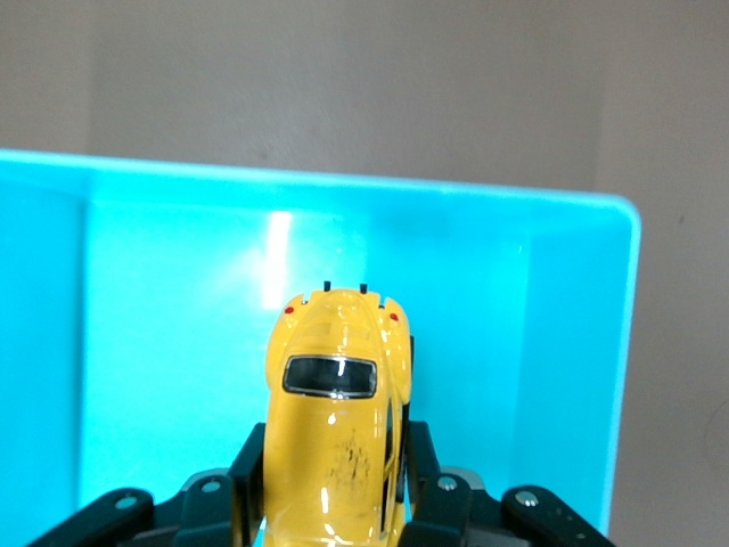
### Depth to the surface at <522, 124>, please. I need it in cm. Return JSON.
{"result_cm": 27.0}

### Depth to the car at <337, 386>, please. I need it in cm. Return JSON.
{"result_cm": 12.5}

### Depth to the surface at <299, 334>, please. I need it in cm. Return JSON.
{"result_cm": 13.2}

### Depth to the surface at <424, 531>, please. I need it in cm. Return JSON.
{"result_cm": 9.0}

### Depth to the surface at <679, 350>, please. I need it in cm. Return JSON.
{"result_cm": 28.5}

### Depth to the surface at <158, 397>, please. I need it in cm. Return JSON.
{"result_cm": 27.7}

